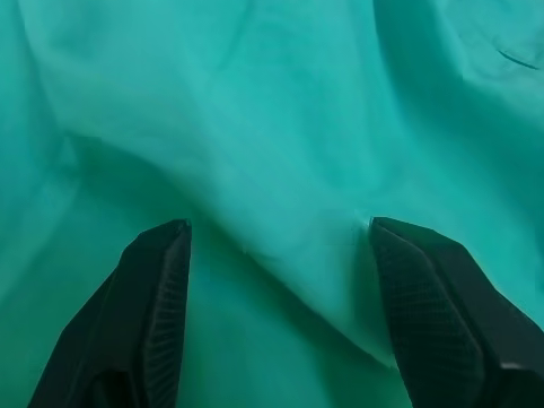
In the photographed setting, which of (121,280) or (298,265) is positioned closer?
(121,280)

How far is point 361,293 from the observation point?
99mm

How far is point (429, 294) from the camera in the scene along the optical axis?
0.075 metres

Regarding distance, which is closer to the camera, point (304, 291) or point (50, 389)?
point (50, 389)

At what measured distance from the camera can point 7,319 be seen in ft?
0.289

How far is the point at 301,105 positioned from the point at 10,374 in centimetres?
8.5

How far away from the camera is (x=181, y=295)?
8.4 cm

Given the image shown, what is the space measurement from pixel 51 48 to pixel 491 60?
4.58 inches

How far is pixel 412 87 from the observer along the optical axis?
0.124m

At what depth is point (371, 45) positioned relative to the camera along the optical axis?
0.123m

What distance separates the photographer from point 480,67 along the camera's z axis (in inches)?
4.78

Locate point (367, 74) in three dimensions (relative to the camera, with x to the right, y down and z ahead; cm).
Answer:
(2.6, -3.5, 12.0)

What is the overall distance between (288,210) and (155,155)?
0.031 meters

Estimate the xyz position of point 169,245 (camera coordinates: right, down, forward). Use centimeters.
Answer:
(-1.8, 0.7, 7.9)

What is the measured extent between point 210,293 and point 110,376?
0.037 metres

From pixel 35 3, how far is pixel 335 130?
2.97 inches

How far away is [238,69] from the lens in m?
0.105

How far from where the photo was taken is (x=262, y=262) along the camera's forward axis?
9.3 cm

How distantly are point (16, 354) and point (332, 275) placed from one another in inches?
2.63

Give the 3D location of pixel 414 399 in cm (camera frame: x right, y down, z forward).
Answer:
(2.6, 3.5, 8.2)

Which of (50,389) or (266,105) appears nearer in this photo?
(50,389)
